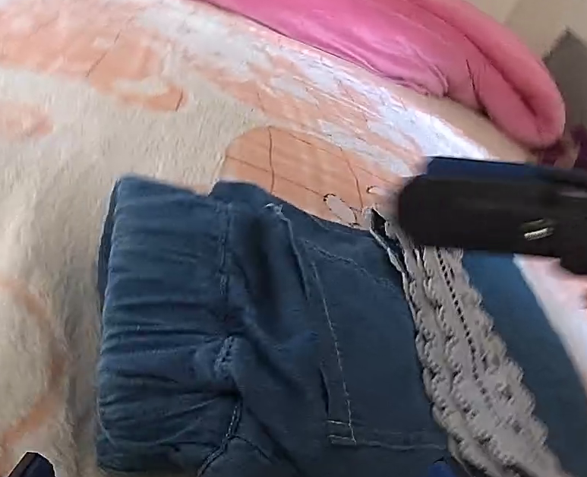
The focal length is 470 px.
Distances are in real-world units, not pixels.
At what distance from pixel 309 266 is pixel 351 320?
0.032 meters

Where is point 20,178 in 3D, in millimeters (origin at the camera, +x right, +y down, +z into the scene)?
(-132, -35, 201)

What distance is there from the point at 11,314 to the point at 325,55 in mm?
823

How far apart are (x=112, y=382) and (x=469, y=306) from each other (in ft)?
0.726

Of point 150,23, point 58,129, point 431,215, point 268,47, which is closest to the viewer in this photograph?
point 431,215

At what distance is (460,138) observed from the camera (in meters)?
0.797

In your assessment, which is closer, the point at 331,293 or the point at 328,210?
the point at 331,293

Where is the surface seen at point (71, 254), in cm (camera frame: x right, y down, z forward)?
(-9.2, 0.4, 18.0)

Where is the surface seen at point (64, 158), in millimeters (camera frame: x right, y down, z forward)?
(-123, -49, 233)

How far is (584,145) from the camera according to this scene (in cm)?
120.4

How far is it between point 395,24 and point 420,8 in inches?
14.01

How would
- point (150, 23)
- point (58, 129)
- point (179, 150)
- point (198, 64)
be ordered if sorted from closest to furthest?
point (58, 129)
point (179, 150)
point (198, 64)
point (150, 23)

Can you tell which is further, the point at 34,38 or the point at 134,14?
the point at 134,14

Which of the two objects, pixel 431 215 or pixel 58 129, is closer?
pixel 431 215

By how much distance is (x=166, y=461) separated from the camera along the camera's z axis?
0.393 feet

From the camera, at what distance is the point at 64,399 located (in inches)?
5.26

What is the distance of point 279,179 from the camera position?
0.329m

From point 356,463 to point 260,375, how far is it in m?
0.051

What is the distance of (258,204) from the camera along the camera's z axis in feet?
0.629

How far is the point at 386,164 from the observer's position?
469mm

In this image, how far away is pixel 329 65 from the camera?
753mm

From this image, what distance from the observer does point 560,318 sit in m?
0.410
